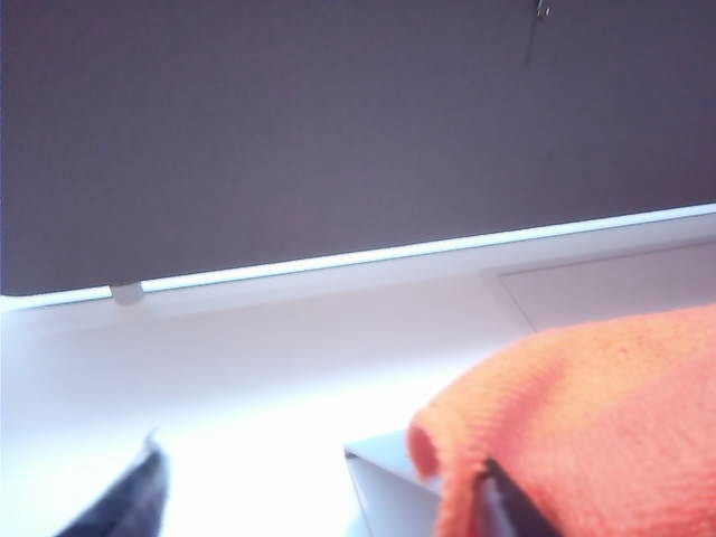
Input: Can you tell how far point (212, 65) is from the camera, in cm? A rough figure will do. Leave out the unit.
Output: 32
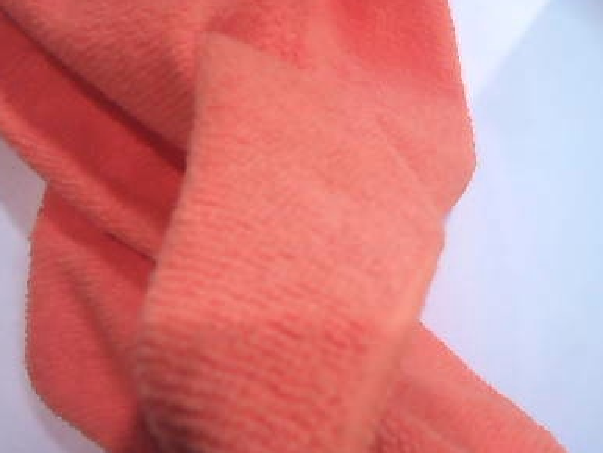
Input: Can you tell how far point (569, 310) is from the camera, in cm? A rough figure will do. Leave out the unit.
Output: 24
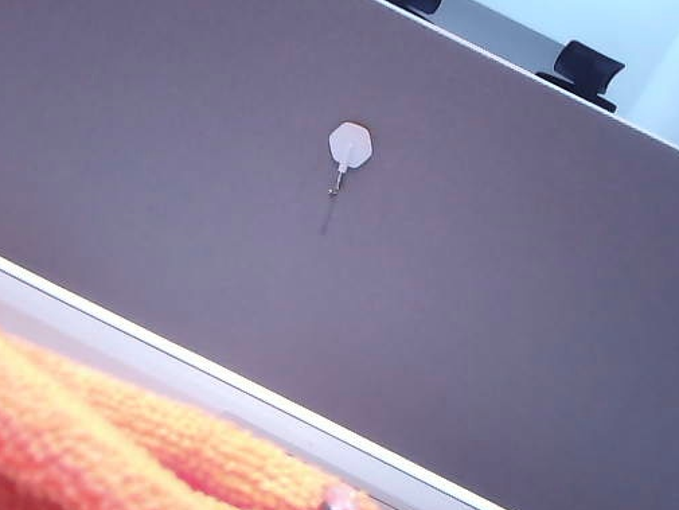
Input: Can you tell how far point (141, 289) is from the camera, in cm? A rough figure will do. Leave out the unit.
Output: 53
